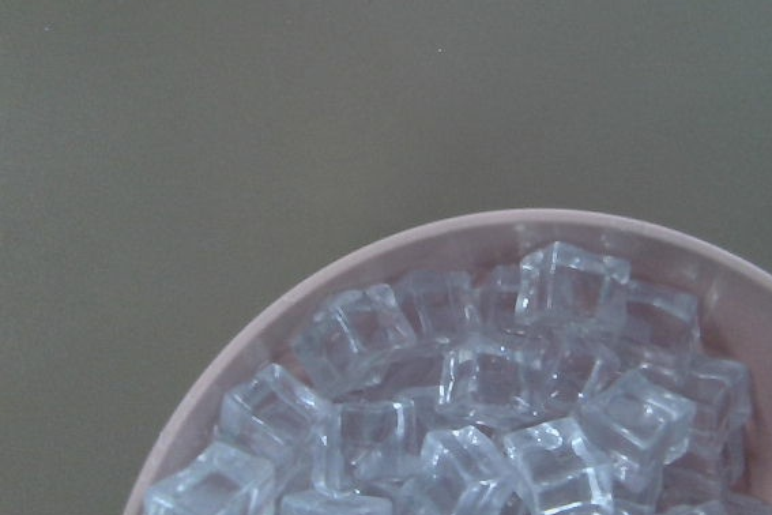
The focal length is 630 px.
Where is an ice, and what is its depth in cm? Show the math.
Position in the image: (204, 504)
Edges: (147, 493), (274, 493)
Span in pixels = 274 - 147 = 127 px
True span ~ 3.0 cm
Distance from the camera = focal length * true span / span in pixels = 630 * 3.0 / 127 = 14.9 cm
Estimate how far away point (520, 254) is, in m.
0.182
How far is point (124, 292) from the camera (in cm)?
25.1
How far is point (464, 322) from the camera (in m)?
0.179
